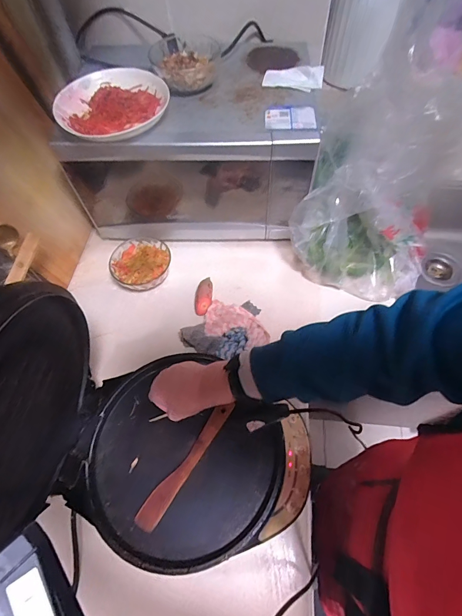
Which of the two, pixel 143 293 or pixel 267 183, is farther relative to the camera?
pixel 143 293

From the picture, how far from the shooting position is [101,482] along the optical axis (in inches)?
18.72

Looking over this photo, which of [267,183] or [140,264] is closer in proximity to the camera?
[267,183]

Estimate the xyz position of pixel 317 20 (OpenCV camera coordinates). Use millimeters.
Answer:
(162, -538, 596)

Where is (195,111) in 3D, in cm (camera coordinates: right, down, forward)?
(-6.0, -33.4, 55.0)

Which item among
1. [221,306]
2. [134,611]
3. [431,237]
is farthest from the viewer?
[431,237]

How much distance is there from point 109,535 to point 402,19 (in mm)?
815

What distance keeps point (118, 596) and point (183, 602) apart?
0.299 ft

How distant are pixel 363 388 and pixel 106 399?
0.382m

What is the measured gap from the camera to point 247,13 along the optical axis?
0.627 meters

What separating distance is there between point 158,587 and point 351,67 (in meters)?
1.119

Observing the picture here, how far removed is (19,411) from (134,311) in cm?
37.4

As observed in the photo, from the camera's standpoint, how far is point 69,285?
28.11 inches

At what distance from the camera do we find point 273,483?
0.469 metres

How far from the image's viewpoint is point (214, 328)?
24.12 inches

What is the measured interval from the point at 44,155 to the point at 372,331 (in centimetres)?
68.3

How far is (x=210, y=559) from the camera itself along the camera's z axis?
0.427 m

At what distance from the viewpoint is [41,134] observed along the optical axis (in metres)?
0.641

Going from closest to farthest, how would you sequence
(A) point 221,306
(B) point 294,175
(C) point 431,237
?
1. (B) point 294,175
2. (A) point 221,306
3. (C) point 431,237

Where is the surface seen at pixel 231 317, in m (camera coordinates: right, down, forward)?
(0.002, 0.016, 0.614)

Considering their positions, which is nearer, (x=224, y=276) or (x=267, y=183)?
(x=267, y=183)

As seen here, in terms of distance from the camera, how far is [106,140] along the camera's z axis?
20.23 inches

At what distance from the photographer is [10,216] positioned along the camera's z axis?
0.585 metres
